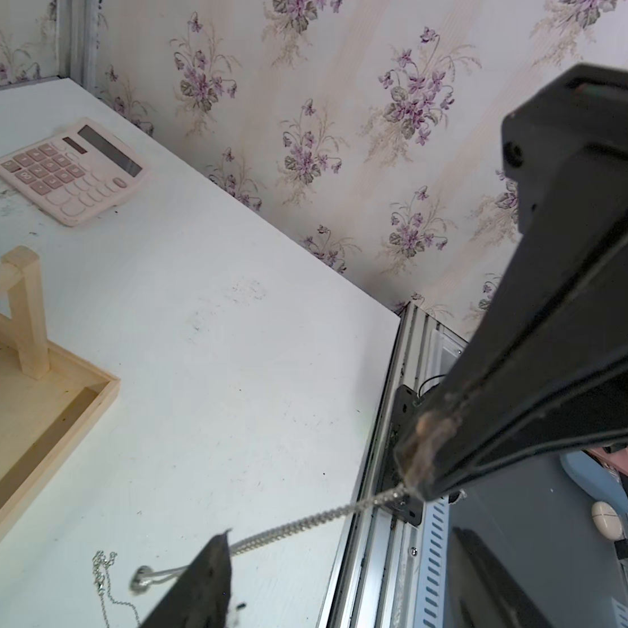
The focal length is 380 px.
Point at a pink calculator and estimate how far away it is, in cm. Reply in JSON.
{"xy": [80, 173], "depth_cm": 51.6}
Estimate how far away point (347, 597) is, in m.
0.41
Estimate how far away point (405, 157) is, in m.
0.64
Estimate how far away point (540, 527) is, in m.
0.61
